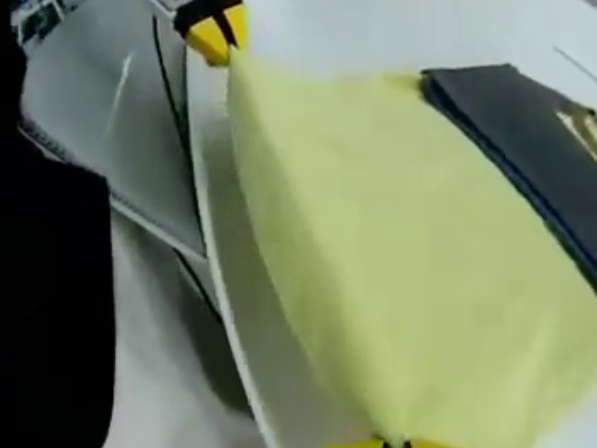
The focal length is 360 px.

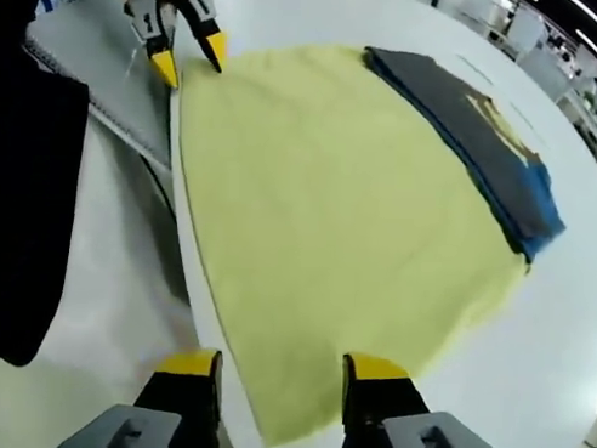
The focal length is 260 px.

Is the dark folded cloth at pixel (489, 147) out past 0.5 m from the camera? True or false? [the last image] false
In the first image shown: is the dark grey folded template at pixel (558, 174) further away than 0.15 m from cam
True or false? true
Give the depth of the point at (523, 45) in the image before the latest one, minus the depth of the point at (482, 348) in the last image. 0.312 m
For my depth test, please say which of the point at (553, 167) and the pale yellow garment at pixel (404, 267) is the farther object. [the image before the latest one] the point at (553, 167)
